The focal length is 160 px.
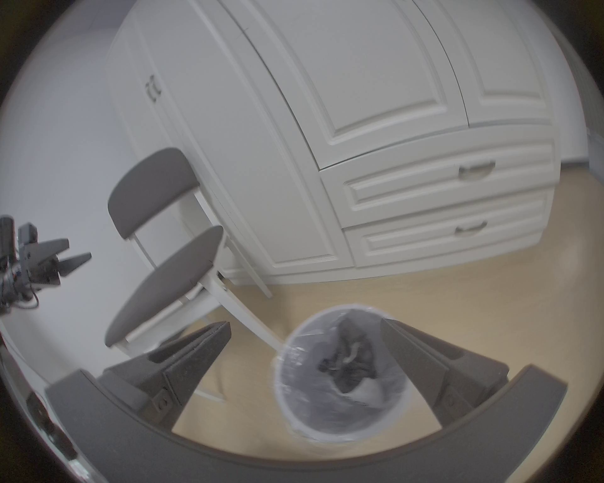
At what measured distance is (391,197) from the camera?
38.2 centimetres

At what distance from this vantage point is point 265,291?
75.2cm

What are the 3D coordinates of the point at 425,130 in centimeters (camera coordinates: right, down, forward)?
(27.6, -25.0, 26.6)

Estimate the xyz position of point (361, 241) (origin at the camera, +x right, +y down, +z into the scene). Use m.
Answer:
(0.191, -0.002, 0.508)

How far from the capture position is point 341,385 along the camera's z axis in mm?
251

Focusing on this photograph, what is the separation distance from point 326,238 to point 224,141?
17.72 inches

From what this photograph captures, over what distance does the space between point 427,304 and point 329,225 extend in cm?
40.4

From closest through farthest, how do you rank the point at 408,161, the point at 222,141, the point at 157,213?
the point at 408,161, the point at 222,141, the point at 157,213

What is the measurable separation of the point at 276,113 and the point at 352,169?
0.782 feet

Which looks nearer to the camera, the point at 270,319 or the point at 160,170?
the point at 160,170

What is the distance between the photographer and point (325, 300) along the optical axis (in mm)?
626

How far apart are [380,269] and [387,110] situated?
0.494m

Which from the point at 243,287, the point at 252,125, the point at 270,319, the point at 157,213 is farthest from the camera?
the point at 243,287

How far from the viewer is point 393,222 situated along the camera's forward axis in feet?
1.419

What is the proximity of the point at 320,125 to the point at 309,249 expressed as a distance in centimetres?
40.0

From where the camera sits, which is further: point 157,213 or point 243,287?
point 243,287

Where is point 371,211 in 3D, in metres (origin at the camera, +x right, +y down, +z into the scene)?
(0.192, -0.082, 0.423)

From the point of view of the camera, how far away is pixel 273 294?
786mm

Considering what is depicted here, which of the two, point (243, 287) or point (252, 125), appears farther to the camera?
point (243, 287)

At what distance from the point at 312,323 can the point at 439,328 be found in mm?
378

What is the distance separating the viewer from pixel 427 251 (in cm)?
45.0

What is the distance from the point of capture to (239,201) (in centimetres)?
55.2

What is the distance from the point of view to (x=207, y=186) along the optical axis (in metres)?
0.549
